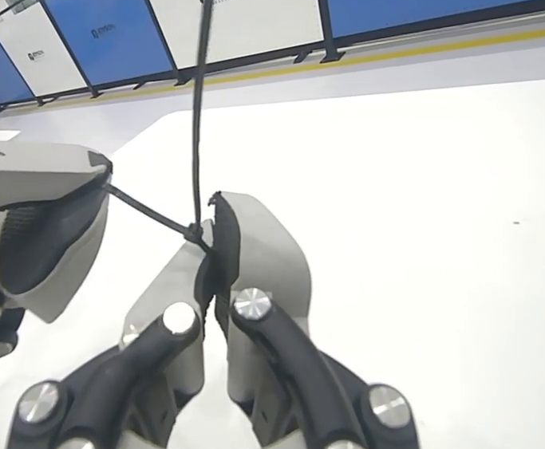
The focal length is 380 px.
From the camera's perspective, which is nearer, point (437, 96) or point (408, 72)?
point (437, 96)

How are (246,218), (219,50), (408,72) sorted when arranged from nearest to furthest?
1. (246,218)
2. (408,72)
3. (219,50)

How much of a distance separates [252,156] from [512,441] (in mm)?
345

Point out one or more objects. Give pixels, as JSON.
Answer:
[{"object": "zip tie", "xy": [200, 61]}]

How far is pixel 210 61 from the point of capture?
2.848 m

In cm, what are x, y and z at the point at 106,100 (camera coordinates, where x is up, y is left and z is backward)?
(119.5, 157.8, -325.0)

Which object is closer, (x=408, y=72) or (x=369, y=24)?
(x=408, y=72)

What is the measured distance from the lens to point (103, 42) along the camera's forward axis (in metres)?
3.174

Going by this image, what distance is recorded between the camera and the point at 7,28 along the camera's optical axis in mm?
3477

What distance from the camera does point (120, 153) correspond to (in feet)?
1.906

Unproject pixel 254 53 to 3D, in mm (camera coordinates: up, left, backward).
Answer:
(1268, 137, -2667)

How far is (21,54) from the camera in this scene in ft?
12.084

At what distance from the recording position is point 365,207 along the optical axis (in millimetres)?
323

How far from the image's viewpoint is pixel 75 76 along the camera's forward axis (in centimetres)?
354.7

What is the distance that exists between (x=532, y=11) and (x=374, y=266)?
2.266 m

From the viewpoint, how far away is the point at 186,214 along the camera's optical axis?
1.254ft

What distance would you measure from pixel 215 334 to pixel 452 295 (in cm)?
15.6

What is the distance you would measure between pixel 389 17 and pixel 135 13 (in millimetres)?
1975
